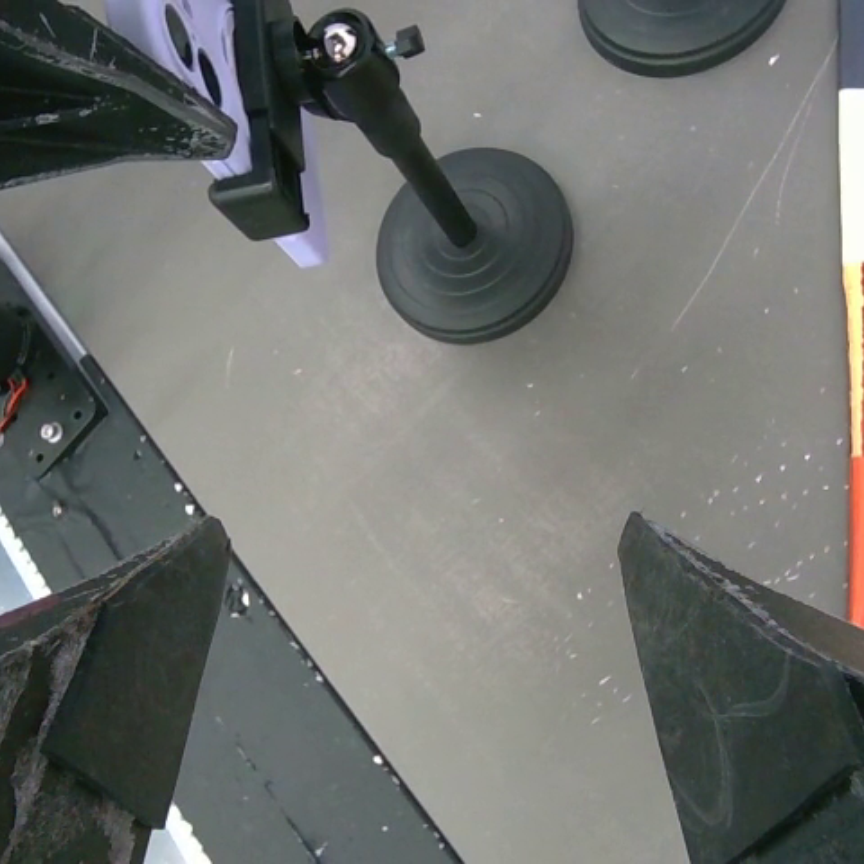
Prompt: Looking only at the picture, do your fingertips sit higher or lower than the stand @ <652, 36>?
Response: The fingertips are lower in the picture.

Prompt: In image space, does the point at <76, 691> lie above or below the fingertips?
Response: In the photo, the point at <76, 691> is below the fingertips.

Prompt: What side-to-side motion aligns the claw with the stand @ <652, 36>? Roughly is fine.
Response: Approximately 12 centimeters right.

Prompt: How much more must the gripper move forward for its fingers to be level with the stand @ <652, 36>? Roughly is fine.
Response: Around 32 centimeters forward.

